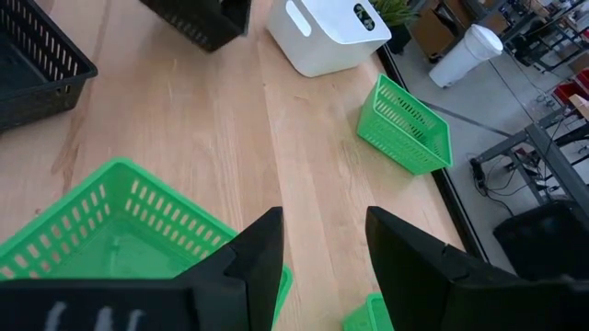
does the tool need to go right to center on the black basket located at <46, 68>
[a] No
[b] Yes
a
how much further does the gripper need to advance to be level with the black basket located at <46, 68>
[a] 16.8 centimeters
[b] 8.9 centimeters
a
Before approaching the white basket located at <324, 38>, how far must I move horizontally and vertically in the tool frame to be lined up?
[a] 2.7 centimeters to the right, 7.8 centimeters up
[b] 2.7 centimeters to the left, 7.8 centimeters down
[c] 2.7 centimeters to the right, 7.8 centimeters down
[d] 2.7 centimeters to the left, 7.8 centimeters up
a
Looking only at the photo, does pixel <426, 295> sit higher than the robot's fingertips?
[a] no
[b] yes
a
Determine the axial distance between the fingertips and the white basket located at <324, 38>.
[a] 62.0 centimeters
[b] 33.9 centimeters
b
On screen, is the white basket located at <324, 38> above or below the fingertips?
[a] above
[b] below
a
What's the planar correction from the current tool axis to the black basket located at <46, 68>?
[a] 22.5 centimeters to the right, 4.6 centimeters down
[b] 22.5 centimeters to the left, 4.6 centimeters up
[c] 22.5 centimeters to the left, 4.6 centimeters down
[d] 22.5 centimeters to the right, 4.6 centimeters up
b
